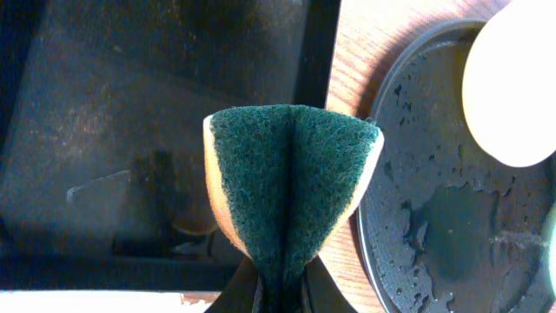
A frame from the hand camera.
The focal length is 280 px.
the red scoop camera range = not in this picture
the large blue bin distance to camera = no large blue bin visible
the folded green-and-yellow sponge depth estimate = 78 millimetres
